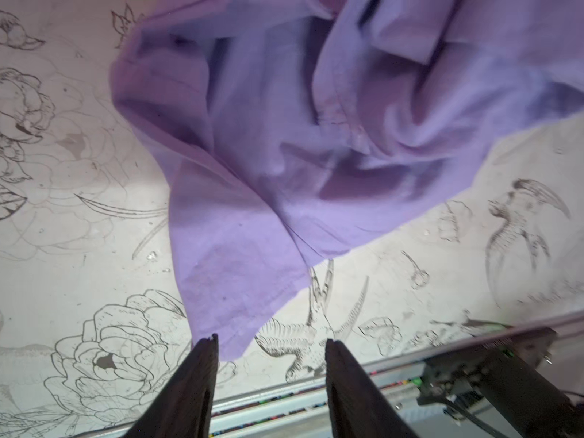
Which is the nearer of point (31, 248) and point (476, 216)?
point (31, 248)

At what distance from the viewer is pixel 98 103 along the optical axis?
0.118 m

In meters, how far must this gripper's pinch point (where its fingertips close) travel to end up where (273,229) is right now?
0.075

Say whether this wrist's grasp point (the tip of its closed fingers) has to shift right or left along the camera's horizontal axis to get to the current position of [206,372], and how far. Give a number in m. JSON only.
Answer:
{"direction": "left", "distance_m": 0.019}

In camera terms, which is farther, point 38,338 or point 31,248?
point 38,338

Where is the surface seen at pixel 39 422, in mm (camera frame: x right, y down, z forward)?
(-202, 153, 183)

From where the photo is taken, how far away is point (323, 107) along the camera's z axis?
0.136 meters

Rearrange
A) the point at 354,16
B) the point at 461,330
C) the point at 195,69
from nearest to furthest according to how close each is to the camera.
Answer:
the point at 195,69 < the point at 354,16 < the point at 461,330

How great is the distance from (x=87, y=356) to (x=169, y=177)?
5.82 inches

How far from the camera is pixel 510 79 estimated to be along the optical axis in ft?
0.391

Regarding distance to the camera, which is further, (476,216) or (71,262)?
(476,216)

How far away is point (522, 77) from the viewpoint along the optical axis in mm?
119

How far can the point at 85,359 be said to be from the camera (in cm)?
17.4

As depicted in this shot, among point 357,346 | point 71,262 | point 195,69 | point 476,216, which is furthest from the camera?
point 357,346

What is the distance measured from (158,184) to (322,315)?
172 mm

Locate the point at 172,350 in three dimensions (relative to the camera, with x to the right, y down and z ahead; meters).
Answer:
(-0.098, 0.100, 0.194)

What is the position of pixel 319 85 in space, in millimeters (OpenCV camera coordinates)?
(14, -67, 131)

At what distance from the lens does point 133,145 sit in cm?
13.1

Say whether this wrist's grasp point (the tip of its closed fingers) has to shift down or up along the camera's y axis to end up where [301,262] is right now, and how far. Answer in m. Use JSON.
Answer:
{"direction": "up", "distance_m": 0.020}

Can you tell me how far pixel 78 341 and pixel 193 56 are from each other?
19.7cm

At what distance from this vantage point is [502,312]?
320 mm

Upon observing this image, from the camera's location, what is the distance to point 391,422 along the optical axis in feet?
0.208

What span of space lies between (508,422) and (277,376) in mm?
265

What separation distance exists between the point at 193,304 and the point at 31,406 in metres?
0.157

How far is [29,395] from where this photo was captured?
171 millimetres

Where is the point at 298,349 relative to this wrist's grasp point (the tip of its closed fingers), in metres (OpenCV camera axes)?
(0.013, 0.068, 0.142)

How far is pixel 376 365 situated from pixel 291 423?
0.376 ft
